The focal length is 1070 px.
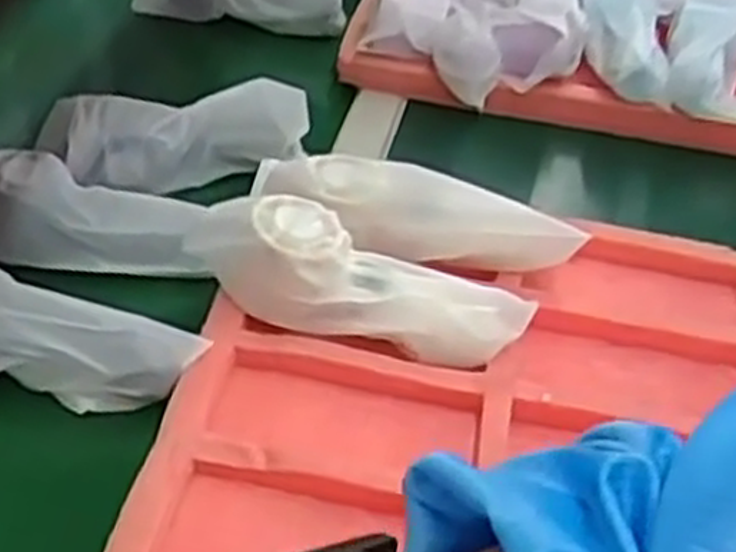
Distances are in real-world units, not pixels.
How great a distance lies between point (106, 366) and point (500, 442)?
0.218 m

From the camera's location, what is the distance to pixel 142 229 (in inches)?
26.71

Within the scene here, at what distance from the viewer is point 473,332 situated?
600 millimetres

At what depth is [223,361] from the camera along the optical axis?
591mm

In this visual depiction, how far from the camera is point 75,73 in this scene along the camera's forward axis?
106.2 centimetres

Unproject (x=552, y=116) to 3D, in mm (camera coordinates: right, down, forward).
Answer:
(153, -133, 899)

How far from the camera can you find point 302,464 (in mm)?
531

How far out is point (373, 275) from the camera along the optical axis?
0.618m

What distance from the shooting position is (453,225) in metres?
0.647

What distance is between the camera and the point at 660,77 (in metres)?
0.848

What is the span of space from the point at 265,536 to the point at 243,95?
352 millimetres

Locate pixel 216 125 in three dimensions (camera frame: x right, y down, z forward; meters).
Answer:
(-0.109, -0.108, 0.761)

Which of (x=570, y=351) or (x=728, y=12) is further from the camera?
(x=728, y=12)

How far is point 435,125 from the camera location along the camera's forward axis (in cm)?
91.8

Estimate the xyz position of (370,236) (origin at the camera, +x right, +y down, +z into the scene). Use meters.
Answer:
(0.001, -0.024, 0.649)

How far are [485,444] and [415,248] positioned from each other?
13.3cm

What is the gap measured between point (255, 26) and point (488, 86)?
0.247m

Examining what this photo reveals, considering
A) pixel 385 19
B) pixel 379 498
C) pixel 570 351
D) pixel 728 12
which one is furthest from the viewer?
pixel 728 12

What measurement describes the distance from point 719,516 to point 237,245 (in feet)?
1.064

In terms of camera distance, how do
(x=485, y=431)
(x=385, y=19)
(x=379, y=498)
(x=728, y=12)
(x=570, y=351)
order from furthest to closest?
(x=728, y=12), (x=385, y=19), (x=570, y=351), (x=485, y=431), (x=379, y=498)

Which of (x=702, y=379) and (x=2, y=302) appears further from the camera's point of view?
(x=702, y=379)

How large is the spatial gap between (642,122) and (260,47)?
0.362m

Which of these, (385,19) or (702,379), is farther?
(385,19)
